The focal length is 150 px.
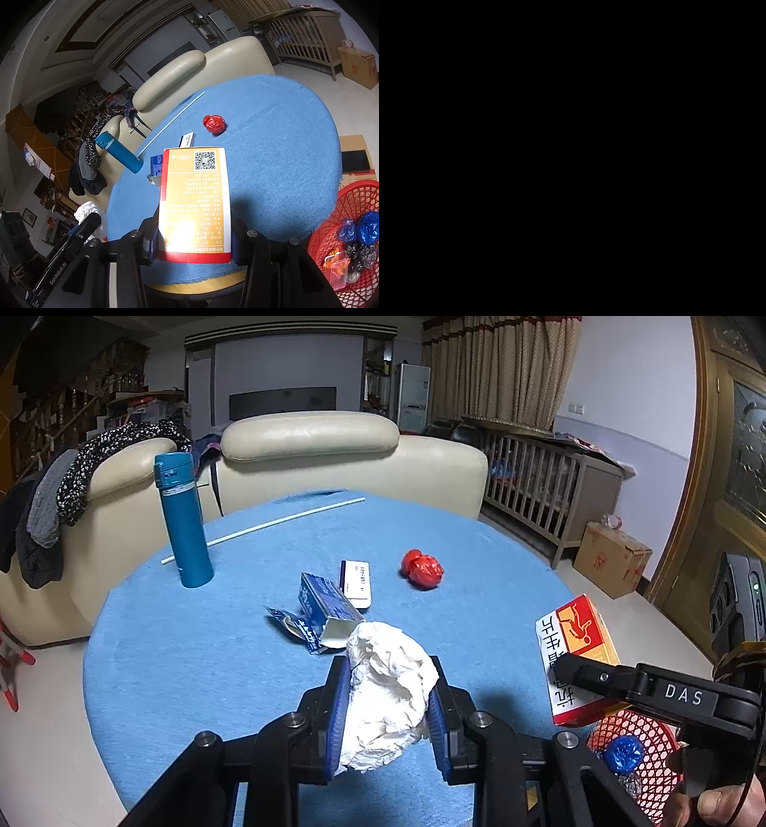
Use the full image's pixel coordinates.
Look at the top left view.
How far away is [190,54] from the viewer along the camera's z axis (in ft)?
2.063

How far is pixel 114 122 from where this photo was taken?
3.015ft

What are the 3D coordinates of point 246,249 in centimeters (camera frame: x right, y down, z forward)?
(2.9, 4.5, 6.6)

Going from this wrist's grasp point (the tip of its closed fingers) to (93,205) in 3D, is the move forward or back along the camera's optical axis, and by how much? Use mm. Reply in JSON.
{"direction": "forward", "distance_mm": 30}

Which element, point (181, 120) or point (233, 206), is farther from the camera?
point (181, 120)

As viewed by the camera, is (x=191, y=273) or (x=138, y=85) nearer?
(x=191, y=273)

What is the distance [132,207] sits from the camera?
43.1cm

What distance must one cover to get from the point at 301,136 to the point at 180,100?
0.731 metres

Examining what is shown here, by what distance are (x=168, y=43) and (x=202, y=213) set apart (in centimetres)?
493.0

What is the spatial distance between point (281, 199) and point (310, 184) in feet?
0.173

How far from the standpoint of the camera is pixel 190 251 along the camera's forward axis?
77mm

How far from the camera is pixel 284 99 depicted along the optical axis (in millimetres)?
301

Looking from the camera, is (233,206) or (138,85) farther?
(138,85)

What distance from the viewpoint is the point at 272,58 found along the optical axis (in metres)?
1.698

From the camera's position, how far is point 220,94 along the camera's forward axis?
57.0cm

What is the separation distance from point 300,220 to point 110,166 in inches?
49.98

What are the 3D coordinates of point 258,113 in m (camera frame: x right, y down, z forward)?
(0.172, -0.137, 0.331)

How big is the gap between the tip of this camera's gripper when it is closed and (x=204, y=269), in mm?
134

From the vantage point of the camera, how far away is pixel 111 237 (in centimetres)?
39.7

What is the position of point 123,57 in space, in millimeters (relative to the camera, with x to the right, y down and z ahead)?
(-2154, -3431, 3225)

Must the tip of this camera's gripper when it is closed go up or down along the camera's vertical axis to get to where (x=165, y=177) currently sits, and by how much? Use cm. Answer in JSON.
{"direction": "up", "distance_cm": 2.9}

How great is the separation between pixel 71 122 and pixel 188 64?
3218 mm

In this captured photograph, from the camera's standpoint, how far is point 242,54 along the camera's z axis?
59.2 centimetres

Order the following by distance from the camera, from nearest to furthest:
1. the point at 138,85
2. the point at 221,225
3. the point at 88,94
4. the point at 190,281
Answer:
the point at 221,225 → the point at 190,281 → the point at 88,94 → the point at 138,85

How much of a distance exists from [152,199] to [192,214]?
0.327 metres

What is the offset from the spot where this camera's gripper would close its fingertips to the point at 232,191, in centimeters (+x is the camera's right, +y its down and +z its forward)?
(7.1, 0.7, 11.8)

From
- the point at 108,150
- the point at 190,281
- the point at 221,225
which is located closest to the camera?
the point at 221,225
